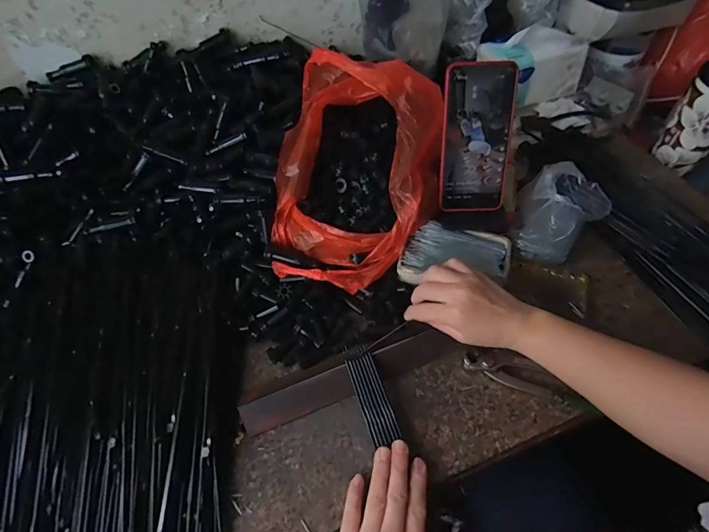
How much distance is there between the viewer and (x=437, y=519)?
0.98 meters

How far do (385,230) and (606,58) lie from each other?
1.740 ft

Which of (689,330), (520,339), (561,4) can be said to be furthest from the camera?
(561,4)

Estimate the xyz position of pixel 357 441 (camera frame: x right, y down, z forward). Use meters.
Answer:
(0.003, 0.177, 0.405)

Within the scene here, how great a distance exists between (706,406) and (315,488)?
0.33 meters

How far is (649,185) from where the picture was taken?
0.57 meters

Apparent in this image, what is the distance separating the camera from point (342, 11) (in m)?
0.66

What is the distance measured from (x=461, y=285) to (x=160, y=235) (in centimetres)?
36.4

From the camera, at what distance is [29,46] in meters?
0.55

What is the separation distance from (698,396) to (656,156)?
1.625 feet

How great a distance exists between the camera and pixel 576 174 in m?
0.52

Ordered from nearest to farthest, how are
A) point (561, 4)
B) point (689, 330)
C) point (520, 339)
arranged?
point (520, 339)
point (689, 330)
point (561, 4)

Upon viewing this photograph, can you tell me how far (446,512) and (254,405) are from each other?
806mm

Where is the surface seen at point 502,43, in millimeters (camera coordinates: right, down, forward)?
(223, -337, 607)

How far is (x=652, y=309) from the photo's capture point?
468 mm

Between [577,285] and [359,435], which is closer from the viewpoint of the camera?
[359,435]

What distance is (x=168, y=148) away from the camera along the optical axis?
1.821 ft

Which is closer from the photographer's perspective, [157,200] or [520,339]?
[520,339]

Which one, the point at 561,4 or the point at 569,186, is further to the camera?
the point at 561,4

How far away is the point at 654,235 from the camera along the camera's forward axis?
0.49 metres

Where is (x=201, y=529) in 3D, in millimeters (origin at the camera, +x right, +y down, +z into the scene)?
(-136, 234, 356)

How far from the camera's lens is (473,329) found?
397 mm

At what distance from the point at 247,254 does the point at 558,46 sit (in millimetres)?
550
